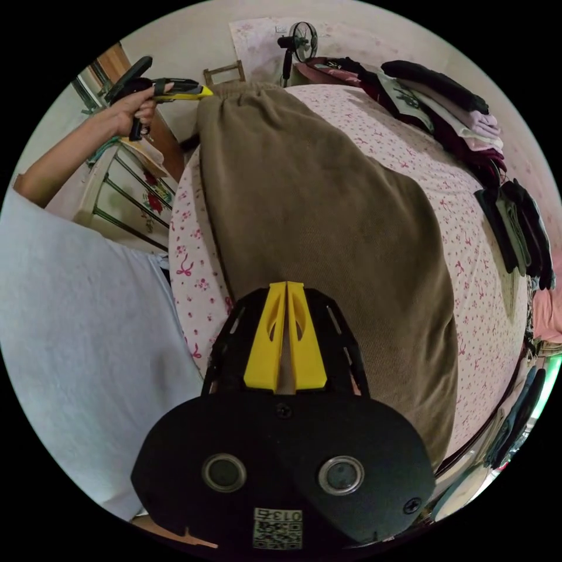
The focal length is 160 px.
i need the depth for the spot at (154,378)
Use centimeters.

13.4 centimeters

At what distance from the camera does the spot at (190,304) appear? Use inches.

7.7 inches

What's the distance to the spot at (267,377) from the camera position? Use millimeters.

61 millimeters

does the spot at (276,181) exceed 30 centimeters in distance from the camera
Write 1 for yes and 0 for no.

0

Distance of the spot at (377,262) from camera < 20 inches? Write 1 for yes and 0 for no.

1

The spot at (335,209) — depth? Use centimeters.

18.1 centimeters

